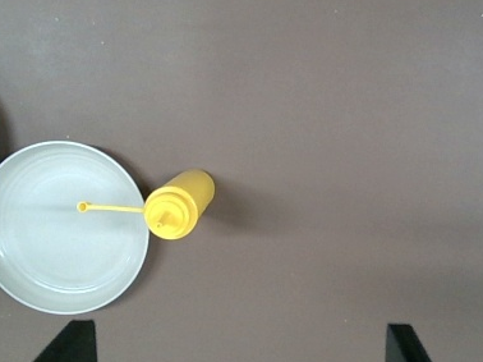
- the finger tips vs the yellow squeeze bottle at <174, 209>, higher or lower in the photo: lower
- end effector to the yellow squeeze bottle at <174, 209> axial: 26.4 centimetres
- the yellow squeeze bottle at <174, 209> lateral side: left
